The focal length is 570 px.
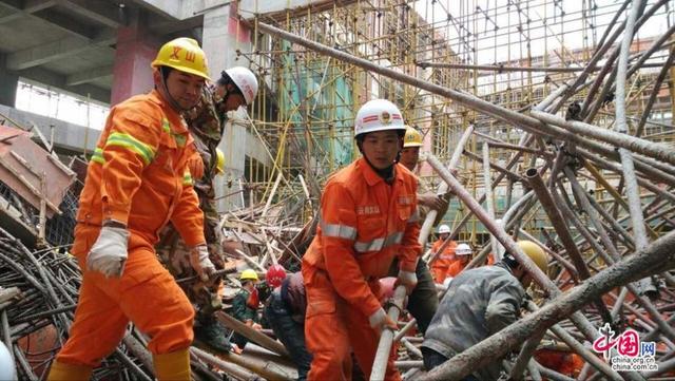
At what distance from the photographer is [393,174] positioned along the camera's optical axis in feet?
10.4

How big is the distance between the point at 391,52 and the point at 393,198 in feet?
34.2

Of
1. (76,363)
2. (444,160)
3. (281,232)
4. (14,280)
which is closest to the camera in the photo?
(76,363)

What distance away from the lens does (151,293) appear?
2486 mm

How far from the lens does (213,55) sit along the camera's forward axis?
14578 mm

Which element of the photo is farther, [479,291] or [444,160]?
[444,160]

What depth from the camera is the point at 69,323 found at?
365 centimetres

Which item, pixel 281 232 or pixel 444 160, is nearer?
pixel 281 232

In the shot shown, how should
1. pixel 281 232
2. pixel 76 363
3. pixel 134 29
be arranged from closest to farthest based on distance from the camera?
1. pixel 76 363
2. pixel 281 232
3. pixel 134 29

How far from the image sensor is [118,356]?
11.1 ft

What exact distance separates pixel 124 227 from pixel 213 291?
1.69 m

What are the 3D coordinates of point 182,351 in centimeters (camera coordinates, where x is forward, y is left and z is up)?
(251, 68, -71)

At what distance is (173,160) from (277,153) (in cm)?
1113

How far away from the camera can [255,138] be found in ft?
52.1

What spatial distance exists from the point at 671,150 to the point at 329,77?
13560 millimetres

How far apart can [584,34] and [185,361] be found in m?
12.0

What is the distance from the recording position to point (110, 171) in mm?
2521

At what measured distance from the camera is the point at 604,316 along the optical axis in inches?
122

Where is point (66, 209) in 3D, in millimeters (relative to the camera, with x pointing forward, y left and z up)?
(8383, 3985, -280)

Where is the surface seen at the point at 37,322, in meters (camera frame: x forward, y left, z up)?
(3.69, 1.94, -0.85)

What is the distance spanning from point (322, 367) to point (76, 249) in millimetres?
1322

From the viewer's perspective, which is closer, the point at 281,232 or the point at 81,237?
the point at 81,237

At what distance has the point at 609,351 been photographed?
2.83 metres
